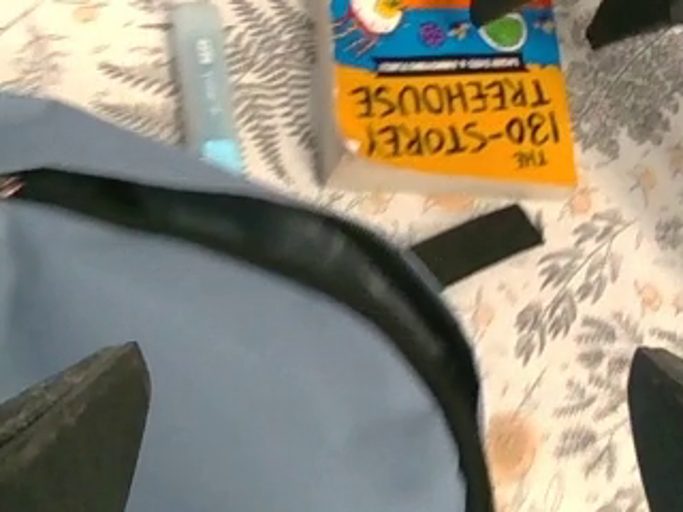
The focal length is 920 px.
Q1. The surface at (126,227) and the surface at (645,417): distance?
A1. 24.9 centimetres

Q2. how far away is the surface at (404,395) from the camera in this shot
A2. 33.9 centimetres

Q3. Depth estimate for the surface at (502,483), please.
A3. 42.3 centimetres

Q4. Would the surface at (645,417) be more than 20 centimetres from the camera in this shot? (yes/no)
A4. No

